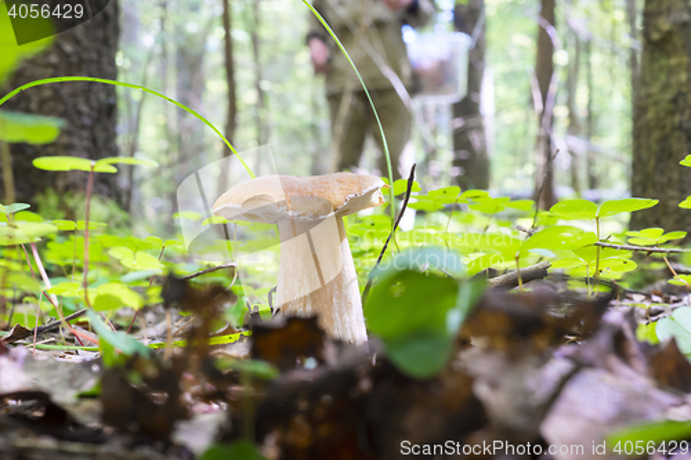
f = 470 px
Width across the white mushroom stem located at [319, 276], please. roughly 58 mm
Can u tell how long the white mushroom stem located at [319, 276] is roughly 91 mm
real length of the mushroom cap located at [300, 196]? roughly 109 mm
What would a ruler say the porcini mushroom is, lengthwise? roughly 125 mm
